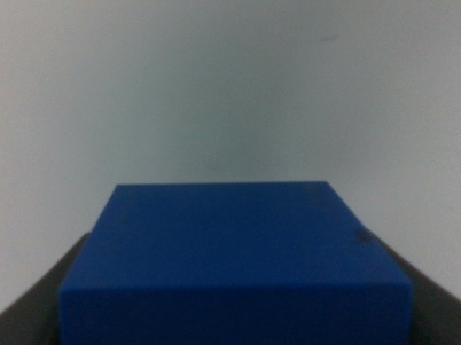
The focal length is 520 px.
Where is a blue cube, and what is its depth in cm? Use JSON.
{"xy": [235, 266], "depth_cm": 9.0}
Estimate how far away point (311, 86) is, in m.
0.170
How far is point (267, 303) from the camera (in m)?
0.083
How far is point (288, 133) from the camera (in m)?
0.173
